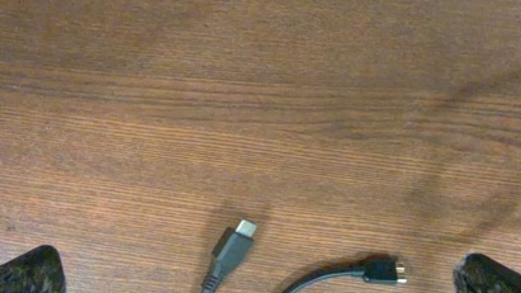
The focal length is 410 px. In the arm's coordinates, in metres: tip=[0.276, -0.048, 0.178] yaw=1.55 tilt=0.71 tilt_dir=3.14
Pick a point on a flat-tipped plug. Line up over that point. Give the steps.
Flat-tipped plug: pixel (233, 242)
Where the gripper would land: (271, 246)
Gap right in the picture ≈ -0.024 m
Gap up in the picture ≈ 0.003 m
Picture right, in the arm's axes = (cos(yaw), sin(yaw)) = (cos(1.55), sin(1.55)) = (0.021, 1.000)
Picture up, in the arm's axes = (-sin(yaw), cos(yaw)) = (-1.000, 0.021)
Move = gap right * picture right + gap up * picture up = -0.024 * (0.021, 1.000) + 0.003 * (-1.000, 0.021) = (-0.004, -0.024) m
New position = tip + move = (0.276, -0.048) + (-0.004, -0.024) = (0.272, -0.072) m
Distance to move = sqrt((-0.004)^2 + (-0.024)^2) = 0.024 m
Lined up already (within 0.02 m)? 0.024 >= 0.02, so no
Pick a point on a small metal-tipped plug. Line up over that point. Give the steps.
Small metal-tipped plug: pixel (383, 270)
Where the gripper would land: (271, 246)
Gap right in the picture ≈ 0.073 m
Gap up in the picture ≈ -0.014 m
Picture right, in the arm's axes = (cos(yaw), sin(yaw)) = (cos(1.55), sin(1.55)) = (0.021, 1.000)
Picture up, in the arm's axes = (-sin(yaw), cos(yaw)) = (-1.000, 0.021)
Move = gap right * picture right + gap up * picture up = 0.073 * (0.021, 1.000) + (-0.014) * (-1.000, 0.021) = (0.016, 0.073) m
New position = tip + move = (0.276, -0.048) + (0.016, 0.073) = (0.292, 0.025) m
Distance to move = sqrt(0.016^2 + 0.073^2) = 0.075 m
Lined up already (within 0.02 m)? 0.075 >= 0.02, so no
